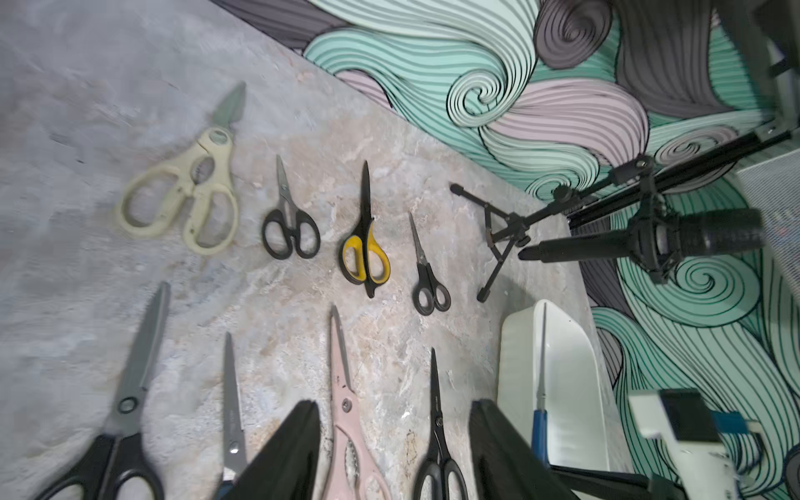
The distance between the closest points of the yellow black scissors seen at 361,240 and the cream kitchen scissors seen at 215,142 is 10.8 centimeters.
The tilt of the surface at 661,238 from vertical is 52°.
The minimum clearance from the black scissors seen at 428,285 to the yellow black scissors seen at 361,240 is 4.9 centimeters.
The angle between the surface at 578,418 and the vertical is 9°.
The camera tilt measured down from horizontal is 48°.
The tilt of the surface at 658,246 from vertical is 53°.
